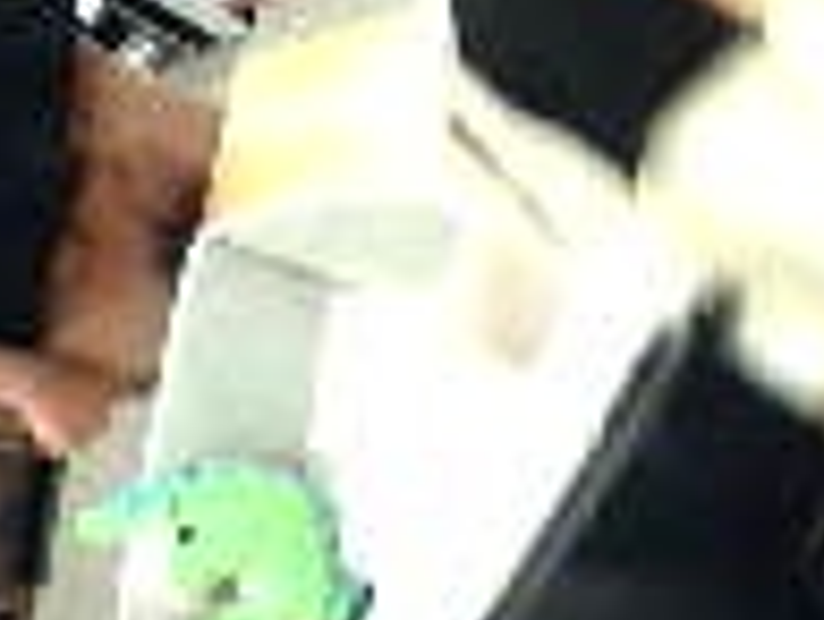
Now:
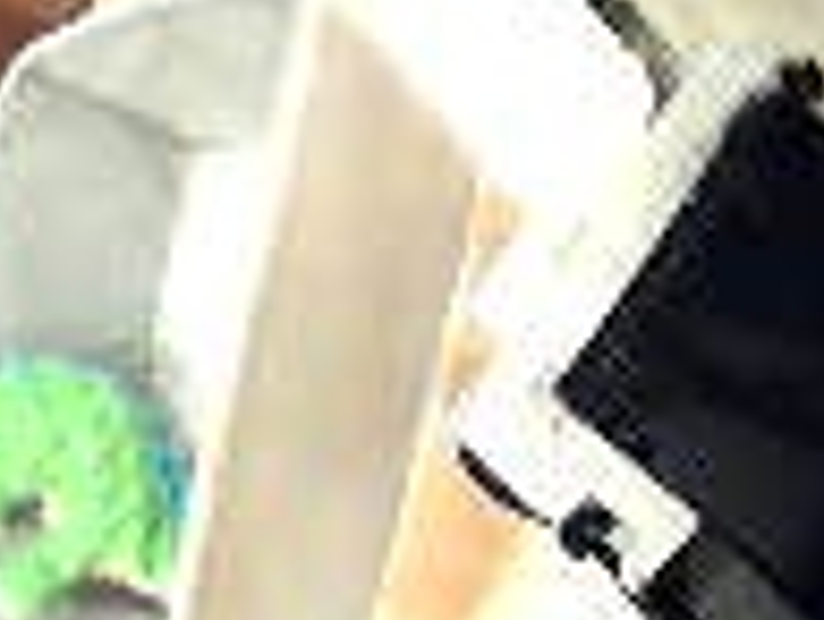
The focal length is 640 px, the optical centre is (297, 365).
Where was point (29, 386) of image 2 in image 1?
[228, 488]
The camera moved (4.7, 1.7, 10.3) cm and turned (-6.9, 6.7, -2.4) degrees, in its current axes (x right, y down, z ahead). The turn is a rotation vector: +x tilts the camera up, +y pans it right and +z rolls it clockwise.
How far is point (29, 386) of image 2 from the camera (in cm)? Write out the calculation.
Same point in image 1: (228, 488)
Lens distortion: too large to triangulate
Depth by eye ≈ 33.7 cm
